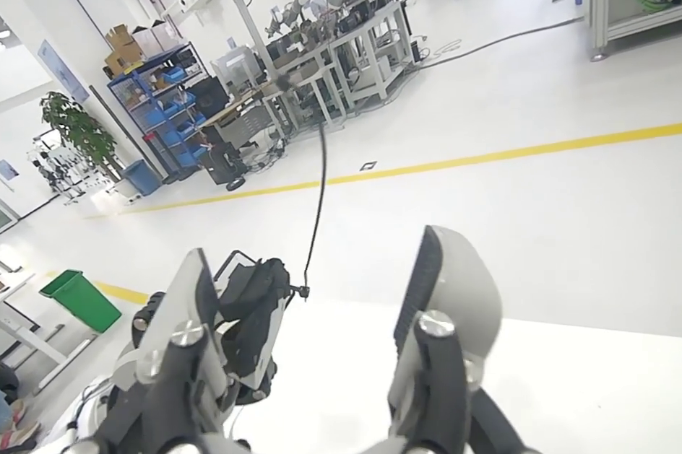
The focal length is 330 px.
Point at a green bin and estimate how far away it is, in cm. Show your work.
Position in the image: (71, 289)
Opposite edges: (56, 278), (107, 328)
Apparent span = sqrt((107 - 56)^2 + (328 - 278)^2) = 71 px
Physical span ≈ 52.4 cm
Depth = focal length * physical span / apparent span = 330 * 52.4 / 71 = 243.5 cm
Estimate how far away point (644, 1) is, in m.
2.049
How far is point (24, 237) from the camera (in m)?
5.864
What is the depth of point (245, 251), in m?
2.482
